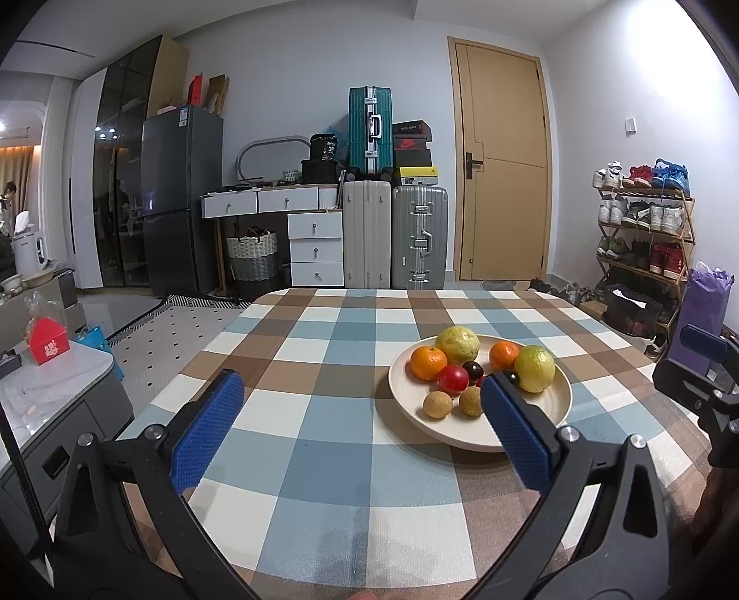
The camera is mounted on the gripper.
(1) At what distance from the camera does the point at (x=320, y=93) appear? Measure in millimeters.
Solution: The camera is 1972mm from the point at (x=320, y=93).
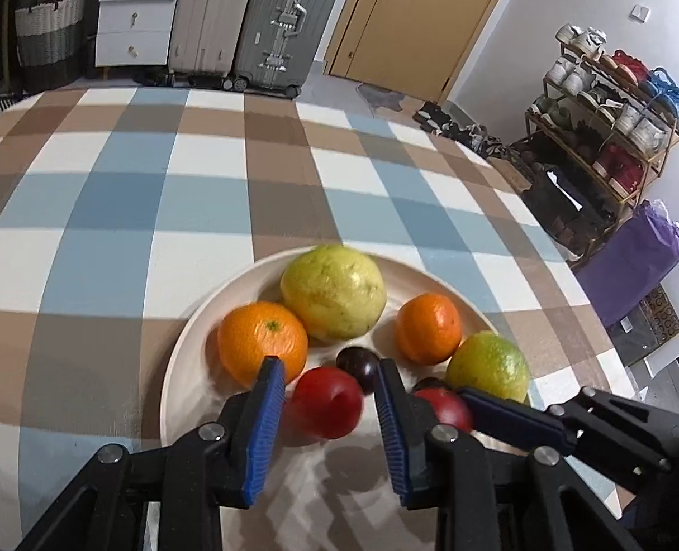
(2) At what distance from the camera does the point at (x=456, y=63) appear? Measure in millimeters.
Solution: The camera is 2144mm from the point at (x=456, y=63).
